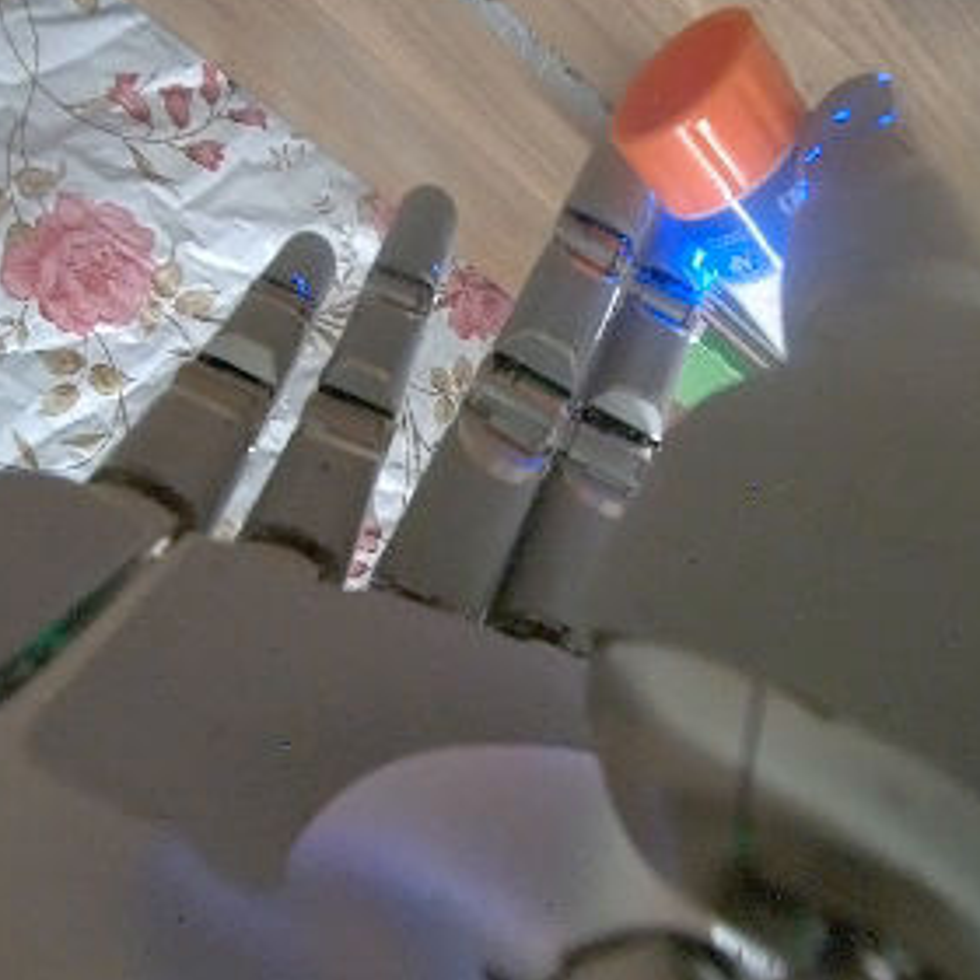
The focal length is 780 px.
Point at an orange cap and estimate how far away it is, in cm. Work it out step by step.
Pixel: (712, 113)
Edge pixels: (658, 49), (761, 178)
Size in the image = √((761 - 658)² + (178 - 49)²) = 165 px
Physical size ≈ 2.6 cm
Depth = focal length × physical size / size in the image = 780 × 2.6 / 165 = 12.3 cm
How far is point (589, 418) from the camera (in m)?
0.129
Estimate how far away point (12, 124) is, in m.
0.454
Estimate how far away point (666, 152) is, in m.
0.119
